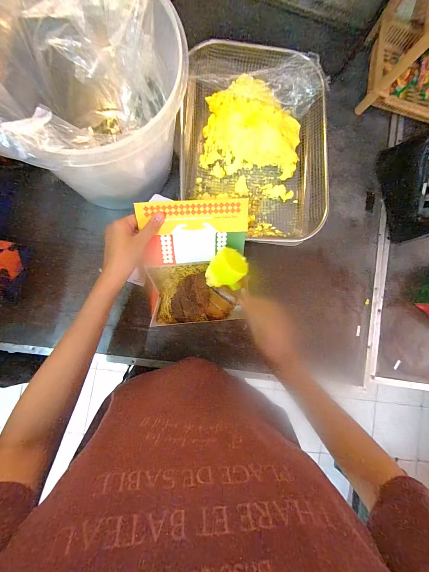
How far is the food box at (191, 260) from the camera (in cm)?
44.0
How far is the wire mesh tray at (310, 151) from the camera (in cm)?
48.9
